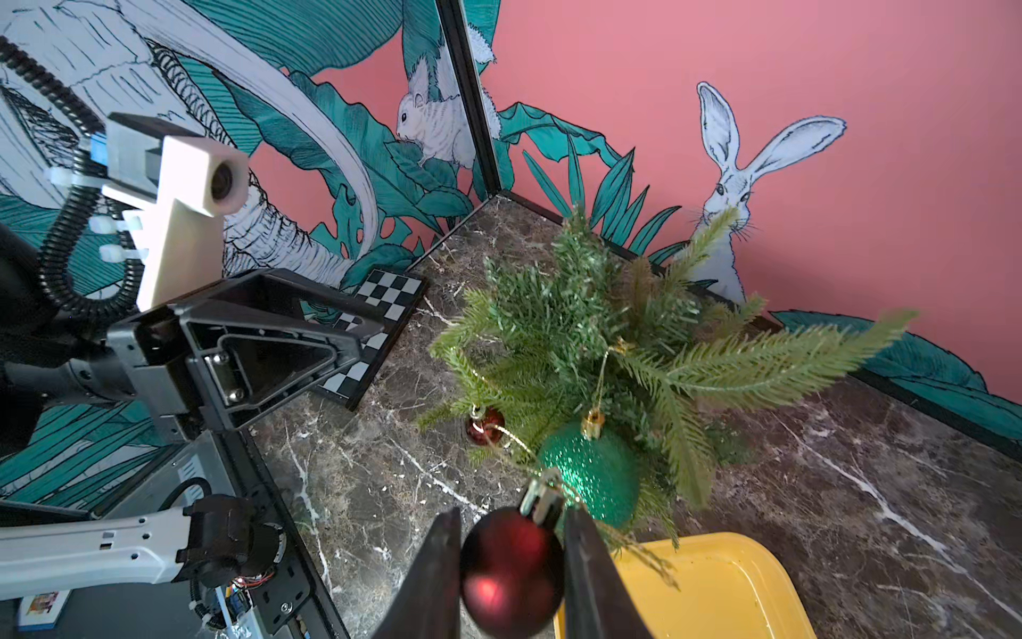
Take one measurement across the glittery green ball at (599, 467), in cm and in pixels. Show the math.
Real span ≈ 3.6 cm
Edges: (576, 490), (626, 442)
Span in the image = √((626 - 576)² + (490 - 442)²) = 69 px
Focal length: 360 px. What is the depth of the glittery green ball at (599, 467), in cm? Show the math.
Depth = focal length × real span / span in the image = 360 × 3.6 / 69 = 18.8 cm
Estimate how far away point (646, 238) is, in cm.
67.6
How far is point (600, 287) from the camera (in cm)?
24.0
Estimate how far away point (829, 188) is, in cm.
42.3
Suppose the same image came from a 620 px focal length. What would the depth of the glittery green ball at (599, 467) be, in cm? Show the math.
Depth = focal length × real span / span in the image = 620 × 3.6 / 69 = 32.3 cm
